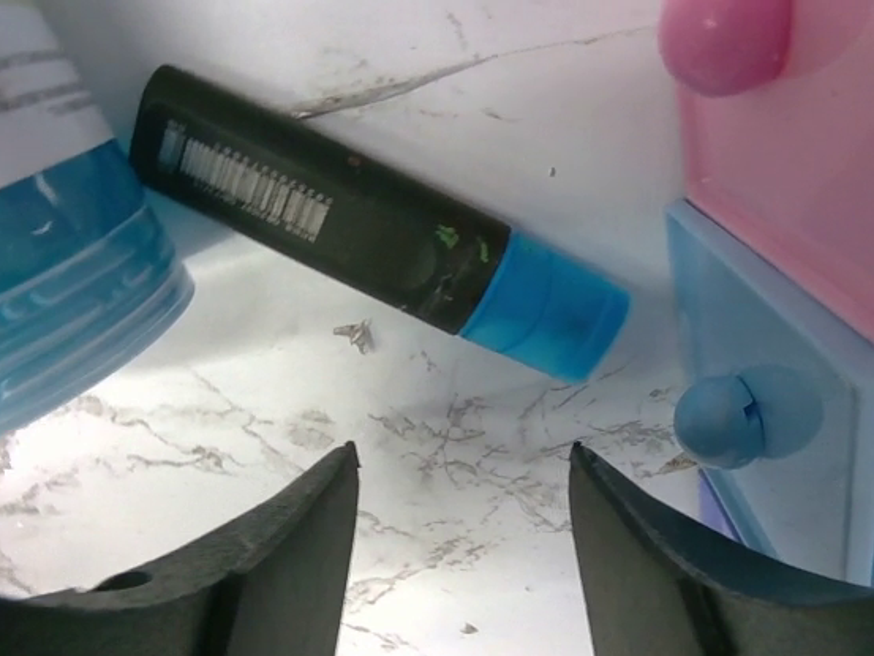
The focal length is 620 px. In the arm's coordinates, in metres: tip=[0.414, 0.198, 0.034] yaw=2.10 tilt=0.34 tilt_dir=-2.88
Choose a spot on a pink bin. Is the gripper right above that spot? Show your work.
Pink bin: at (852, 174)
Going straight down, the gripper lands at: (455, 419)
Gap right in the image ≈ 0.045 m
Gap up in the image ≈ 0.077 m
Image right, in the arm's axes = (cos(yaw), sin(yaw)) = (cos(2.10), sin(2.10)) = (-0.505, 0.863)
Image up, in the arm's axes = (-sin(yaw), cos(yaw)) = (-0.863, -0.505)
Move = gap right × image right + gap up × image up = 0.045 × (-0.505, 0.863) + 0.077 × (-0.863, -0.505) = (-0.089, 0.000) m
Target = tip + move = (0.414, 0.198) + (-0.089, 0.000) = (0.325, 0.198) m
Length of the move = √((-0.089)² + 0.000²) = 0.089 m
Lined up (within 0.02 m)? 0.089 ≥ 0.02, so no
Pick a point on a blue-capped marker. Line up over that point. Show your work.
Blue-capped marker: at (362, 229)
Going straight down, the gripper lands at: (455, 419)
Gap right in the image ≈ -0.018 m
Gap up in the image ≈ 0.057 m
Image right, in the arm's axes = (cos(yaw), sin(yaw)) = (cos(2.10), sin(2.10)) = (-0.505, 0.863)
Image up, in the arm's axes = (-sin(yaw), cos(yaw)) = (-0.863, -0.505)
Move = gap right × image right + gap up × image up = -0.018 × (-0.505, 0.863) + 0.057 × (-0.863, -0.505) = (-0.040, -0.044) m
Target = tip + move = (0.414, 0.198) + (-0.040, -0.044) = (0.374, 0.154) m
Length of the move = √((-0.040)² + (-0.044)²) = 0.059 m
Lined up before moving (within 0.02 m)? 0.059 ≥ 0.02, so no
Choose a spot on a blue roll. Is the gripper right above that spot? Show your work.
Blue roll: at (46, 301)
Going straight down, the gripper lands at: (455, 419)
Gap right in the image ≈ -0.062 m
Gap up in the image ≈ 0.059 m
Image right, in the arm's axes = (cos(yaw), sin(yaw)) = (cos(2.10), sin(2.10)) = (-0.505, 0.863)
Image up, in the arm's axes = (-sin(yaw), cos(yaw)) = (-0.863, -0.505)
Move = gap right × image right + gap up × image up = -0.062 × (-0.505, 0.863) + 0.059 × (-0.863, -0.505) = (-0.020, -0.083) m
Target = tip + move = (0.414, 0.198) + (-0.020, -0.083) = (0.394, 0.115) m
Length of the move = √((-0.020)² + (-0.083)²) = 0.085 m
Lined up (within 0.02 m)? 0.085 ≥ 0.02, so no
